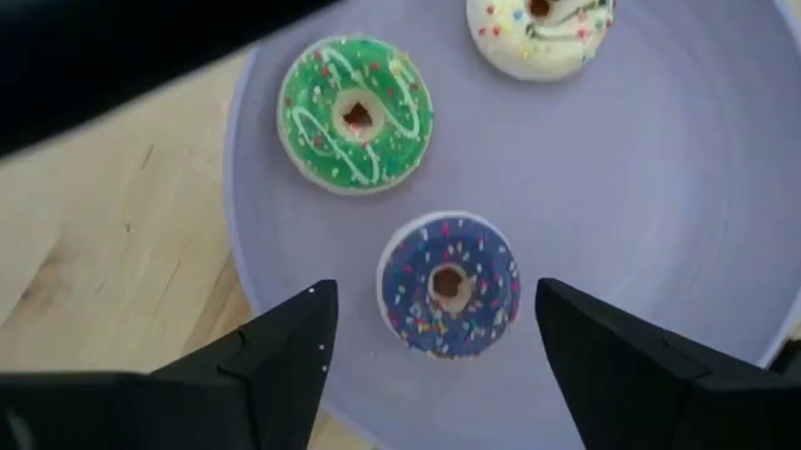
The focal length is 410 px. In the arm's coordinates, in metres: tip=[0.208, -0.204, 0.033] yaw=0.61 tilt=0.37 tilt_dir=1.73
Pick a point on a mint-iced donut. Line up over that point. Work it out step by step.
Mint-iced donut: pixel (354, 101)
Where the gripper would land: (421, 285)
Error right in the image ~ -0.022 m
Error up in the image ~ 0.058 m
Image right, in the arm's axes = (cos(yaw), sin(yaw)) = (cos(0.61), sin(0.61)) = (0.820, 0.573)
Image up, in the arm's axes = (-sin(yaw), cos(yaw)) = (-0.573, 0.820)
Move = error right * image right + error up * image up = -0.022 * (0.820, 0.573) + 0.058 * (-0.573, 0.820) = (-0.051, 0.035) m
New position = tip + move = (0.208, -0.204) + (-0.051, 0.035) = (0.157, -0.169) m
Length of the move = sqrt((-0.051)**2 + 0.035**2) = 0.062 m
Lined up before moving (within 0.02 m)? 0.062 >= 0.02, so no
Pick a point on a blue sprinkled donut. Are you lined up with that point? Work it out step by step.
Blue sprinkled donut: pixel (448, 276)
Where the gripper would land: (421, 285)
Error right in the image ~ 0.010 m
Error up in the image ~ 0.002 m
Image right, in the arm's axes = (cos(yaw), sin(yaw)) = (cos(0.61), sin(0.61)) = (0.820, 0.573)
Image up, in the arm's axes = (-sin(yaw), cos(yaw)) = (-0.573, 0.820)
Move = error right * image right + error up * image up = 0.010 * (0.820, 0.573) + 0.002 * (-0.573, 0.820) = (0.007, 0.007) m
New position = tip + move = (0.208, -0.204) + (0.007, 0.007) = (0.215, -0.197) m
Length of the move = sqrt(0.007**2 + 0.007**2) = 0.010 m
Lined up (within 0.02 m)? 0.010 < 0.02, so yes
